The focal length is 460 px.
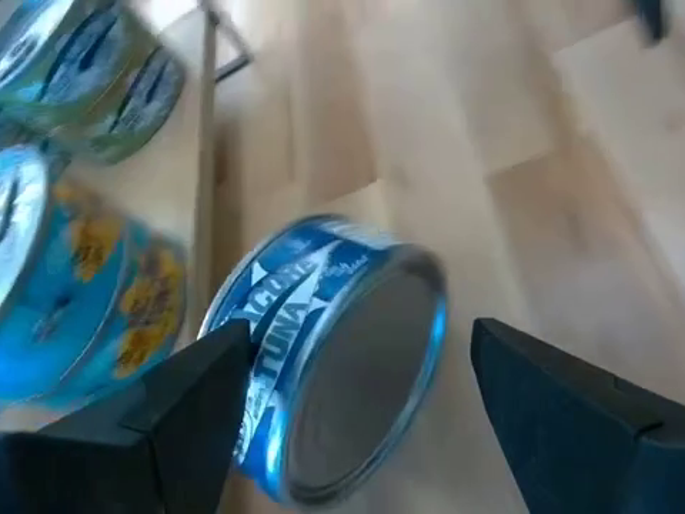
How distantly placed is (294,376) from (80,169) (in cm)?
22.9

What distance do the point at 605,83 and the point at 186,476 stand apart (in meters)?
0.204

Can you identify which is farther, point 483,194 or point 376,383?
point 483,194

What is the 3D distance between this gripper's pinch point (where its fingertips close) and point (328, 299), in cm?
1.4

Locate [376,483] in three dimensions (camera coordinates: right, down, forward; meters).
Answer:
(0.012, 0.081, 0.164)

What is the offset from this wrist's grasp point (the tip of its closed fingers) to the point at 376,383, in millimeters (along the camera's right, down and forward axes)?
(5, 20, 38)

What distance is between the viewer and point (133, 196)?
23.1cm

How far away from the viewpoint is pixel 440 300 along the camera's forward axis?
15.6 cm

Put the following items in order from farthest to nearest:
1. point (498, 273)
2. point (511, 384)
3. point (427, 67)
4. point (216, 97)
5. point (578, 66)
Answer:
point (216, 97), point (427, 67), point (578, 66), point (498, 273), point (511, 384)

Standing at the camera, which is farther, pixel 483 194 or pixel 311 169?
pixel 311 169

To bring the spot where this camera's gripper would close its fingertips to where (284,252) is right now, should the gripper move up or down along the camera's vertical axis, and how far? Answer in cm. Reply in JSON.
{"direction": "up", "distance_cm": 2.1}

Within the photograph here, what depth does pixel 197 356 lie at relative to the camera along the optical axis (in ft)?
0.267

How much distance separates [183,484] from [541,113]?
192mm

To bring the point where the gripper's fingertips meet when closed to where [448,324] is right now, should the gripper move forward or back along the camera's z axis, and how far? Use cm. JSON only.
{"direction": "forward", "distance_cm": 6.6}

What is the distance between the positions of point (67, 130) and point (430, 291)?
0.652 feet

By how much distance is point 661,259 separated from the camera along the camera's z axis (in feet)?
0.503

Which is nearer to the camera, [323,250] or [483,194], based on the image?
[323,250]

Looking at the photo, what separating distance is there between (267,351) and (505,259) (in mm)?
107

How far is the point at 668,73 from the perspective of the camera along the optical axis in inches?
7.02

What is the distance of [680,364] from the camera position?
139 mm

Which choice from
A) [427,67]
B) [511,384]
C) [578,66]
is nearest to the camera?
[511,384]

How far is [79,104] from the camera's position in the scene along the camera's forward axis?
0.711 feet

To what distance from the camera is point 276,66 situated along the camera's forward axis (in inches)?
11.80

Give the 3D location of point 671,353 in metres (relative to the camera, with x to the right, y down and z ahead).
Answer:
(0.099, 0.029, 0.141)

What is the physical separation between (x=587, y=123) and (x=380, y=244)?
11.7 centimetres

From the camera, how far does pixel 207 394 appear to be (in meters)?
0.075

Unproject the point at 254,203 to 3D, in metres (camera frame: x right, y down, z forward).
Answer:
(-0.049, -0.029, 0.254)
